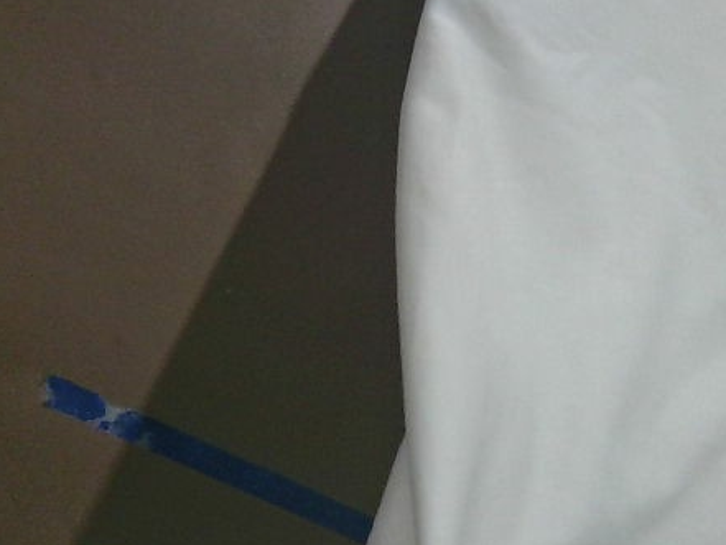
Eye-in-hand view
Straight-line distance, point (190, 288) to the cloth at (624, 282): 5.2 inches.
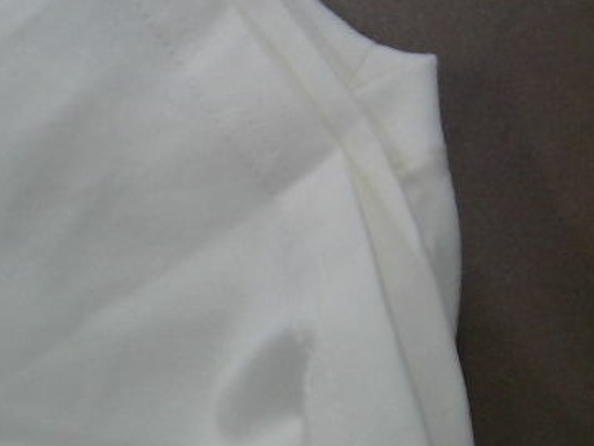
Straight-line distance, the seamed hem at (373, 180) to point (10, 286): 3.7 inches.
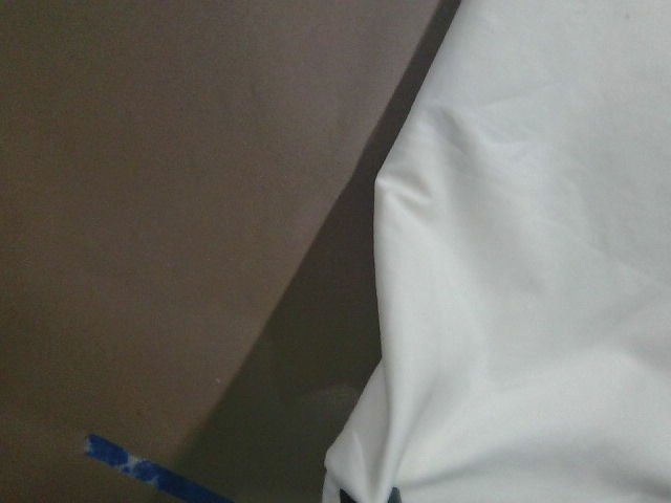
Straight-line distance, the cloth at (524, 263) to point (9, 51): 9.4 inches.
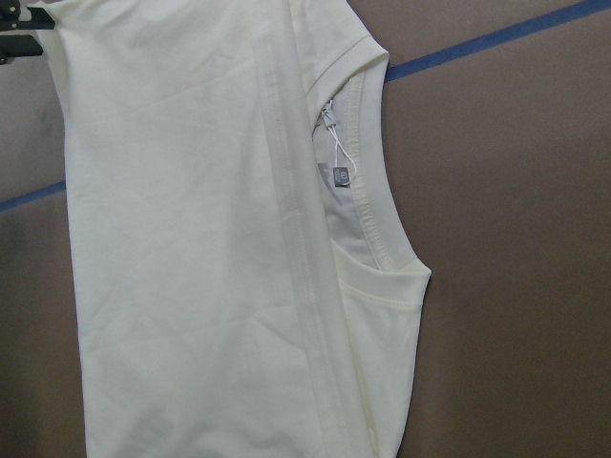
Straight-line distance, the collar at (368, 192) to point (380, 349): 4.5 inches.
